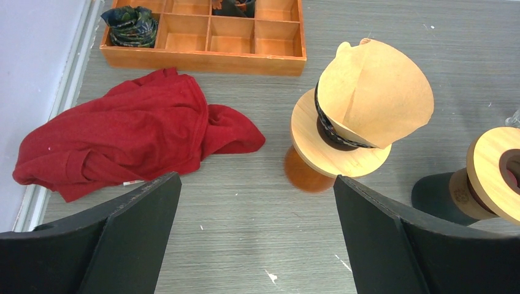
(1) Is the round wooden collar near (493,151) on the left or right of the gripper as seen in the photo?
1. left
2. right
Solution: 2. right
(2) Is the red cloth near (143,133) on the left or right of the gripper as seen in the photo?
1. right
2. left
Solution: 2. left
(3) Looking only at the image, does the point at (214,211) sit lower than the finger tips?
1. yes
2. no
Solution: 1. yes
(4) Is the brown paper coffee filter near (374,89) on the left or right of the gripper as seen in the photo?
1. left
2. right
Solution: 2. right
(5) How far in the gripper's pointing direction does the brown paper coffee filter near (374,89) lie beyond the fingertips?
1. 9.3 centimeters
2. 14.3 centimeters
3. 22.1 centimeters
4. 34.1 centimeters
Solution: 2. 14.3 centimeters
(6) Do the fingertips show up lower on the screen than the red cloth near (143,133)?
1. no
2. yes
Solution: 2. yes
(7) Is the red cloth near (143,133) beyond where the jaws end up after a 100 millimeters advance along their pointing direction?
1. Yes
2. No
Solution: 1. Yes
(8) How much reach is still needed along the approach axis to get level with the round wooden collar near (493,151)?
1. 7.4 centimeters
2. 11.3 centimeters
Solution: 2. 11.3 centimeters
